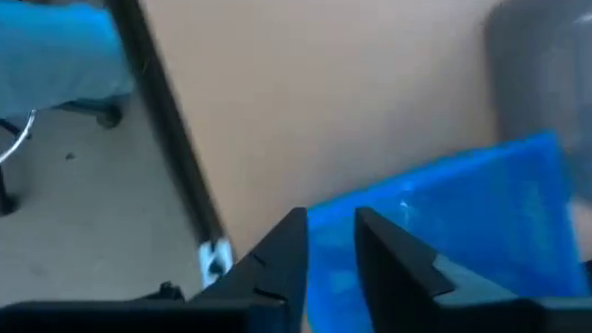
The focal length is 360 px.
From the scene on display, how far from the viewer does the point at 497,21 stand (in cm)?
21.4

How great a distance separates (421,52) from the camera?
0.720ft

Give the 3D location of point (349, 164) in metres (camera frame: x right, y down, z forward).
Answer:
(0.034, -0.001, 0.226)

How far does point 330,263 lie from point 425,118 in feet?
0.353

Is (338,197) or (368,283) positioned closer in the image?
(368,283)

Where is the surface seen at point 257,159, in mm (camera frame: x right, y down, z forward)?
(-23, -4, 219)

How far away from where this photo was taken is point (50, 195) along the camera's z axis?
858mm

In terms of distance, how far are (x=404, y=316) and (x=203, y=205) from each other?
156 mm

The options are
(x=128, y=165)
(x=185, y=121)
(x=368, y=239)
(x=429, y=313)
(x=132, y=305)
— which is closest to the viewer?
(x=132, y=305)

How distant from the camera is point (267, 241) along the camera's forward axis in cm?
8.1

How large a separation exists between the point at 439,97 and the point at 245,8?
12.8 centimetres

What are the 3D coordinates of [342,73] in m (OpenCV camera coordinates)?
(0.028, -0.055, 0.217)

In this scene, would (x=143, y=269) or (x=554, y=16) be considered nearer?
(x=554, y=16)

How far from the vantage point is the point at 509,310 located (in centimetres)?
4.2

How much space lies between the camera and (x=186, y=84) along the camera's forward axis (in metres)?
0.209

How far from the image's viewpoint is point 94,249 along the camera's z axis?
0.889 metres

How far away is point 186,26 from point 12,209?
0.912m

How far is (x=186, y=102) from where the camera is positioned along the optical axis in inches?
8.29

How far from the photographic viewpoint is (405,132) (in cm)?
22.6

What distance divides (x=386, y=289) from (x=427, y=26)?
7.32 inches

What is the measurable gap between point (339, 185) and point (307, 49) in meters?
0.084

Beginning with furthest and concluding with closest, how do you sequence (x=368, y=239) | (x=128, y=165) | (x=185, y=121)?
(x=128, y=165)
(x=185, y=121)
(x=368, y=239)

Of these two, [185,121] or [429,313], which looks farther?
[185,121]
